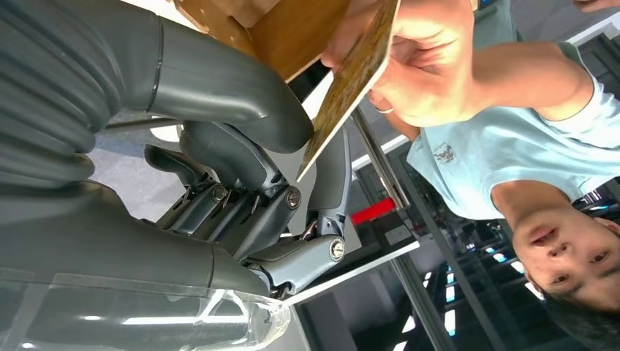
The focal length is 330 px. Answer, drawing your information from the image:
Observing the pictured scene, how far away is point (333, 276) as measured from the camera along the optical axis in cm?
87.7

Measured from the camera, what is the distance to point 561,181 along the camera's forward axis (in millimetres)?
629

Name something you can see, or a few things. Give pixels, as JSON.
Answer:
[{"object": "card", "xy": [354, 73]}]

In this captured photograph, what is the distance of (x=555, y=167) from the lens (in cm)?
63.5
